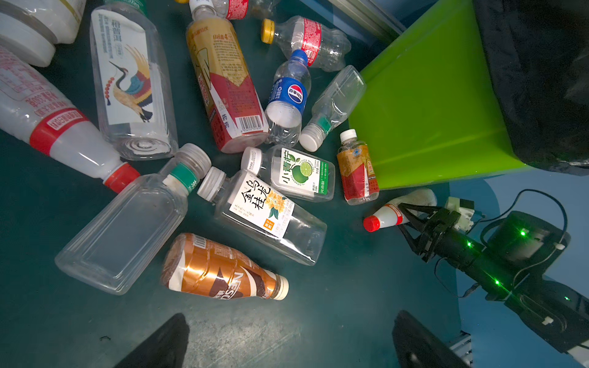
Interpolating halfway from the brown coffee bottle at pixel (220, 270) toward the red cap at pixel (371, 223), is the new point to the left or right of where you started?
right
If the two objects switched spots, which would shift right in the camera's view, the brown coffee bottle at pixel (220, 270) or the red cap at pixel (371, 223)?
the brown coffee bottle
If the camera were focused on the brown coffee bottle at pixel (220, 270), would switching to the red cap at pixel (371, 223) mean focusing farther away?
yes
